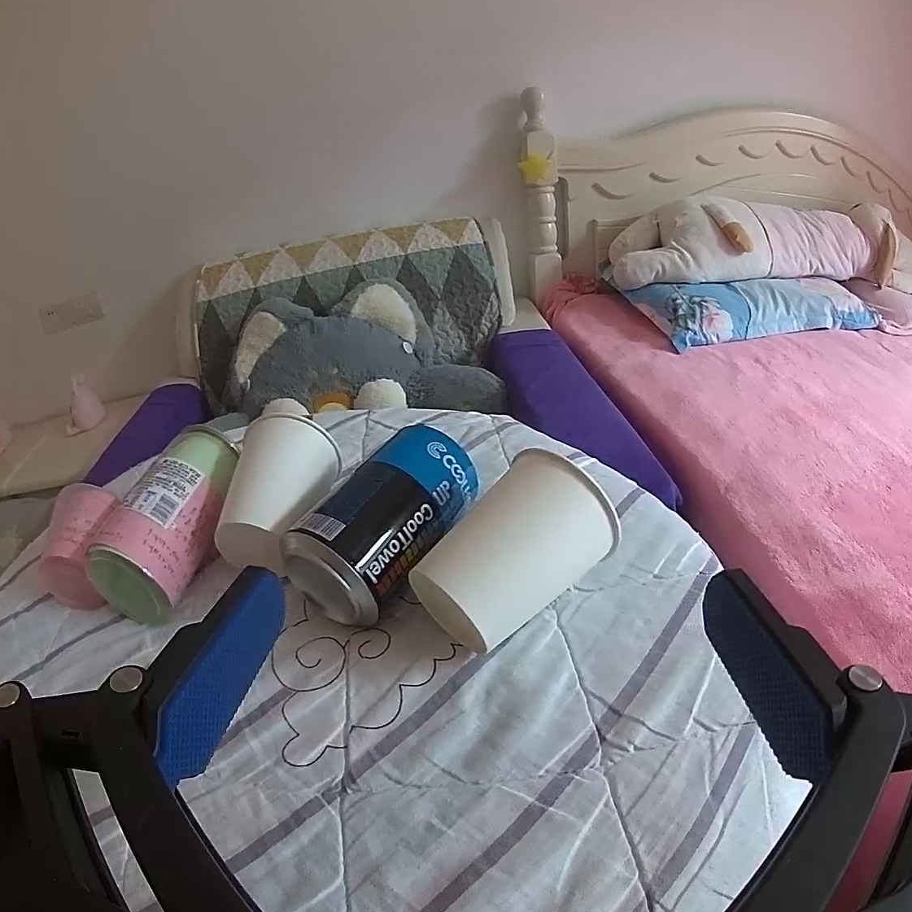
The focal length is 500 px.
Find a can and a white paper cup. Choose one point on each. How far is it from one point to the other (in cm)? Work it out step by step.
Can: pixel (358, 547), depth: about 22.4 cm
White paper cup: pixel (547, 521), depth: about 22.6 cm
Gap across the image: about 8.9 cm
Depth gap = 22.6 - 22.4 = 0.2 cm
Distance = sqrt(gap across the image^2 + depth gap^2) = sqrt(8.9^2 + 0.2^2) = 8.9 cm
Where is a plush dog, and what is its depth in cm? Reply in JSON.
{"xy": [371, 355], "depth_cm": 87.9}
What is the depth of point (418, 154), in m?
1.03
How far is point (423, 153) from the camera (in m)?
1.03
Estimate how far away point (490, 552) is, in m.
0.22
